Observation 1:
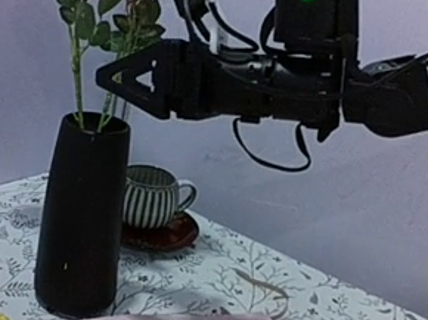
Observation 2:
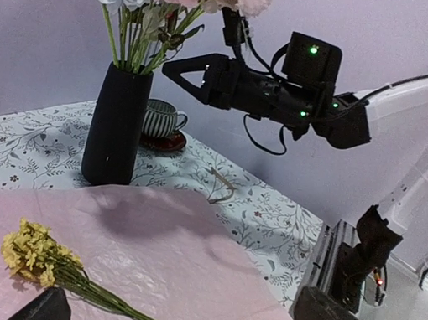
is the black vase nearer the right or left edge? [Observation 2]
left
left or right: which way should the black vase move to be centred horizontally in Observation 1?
right
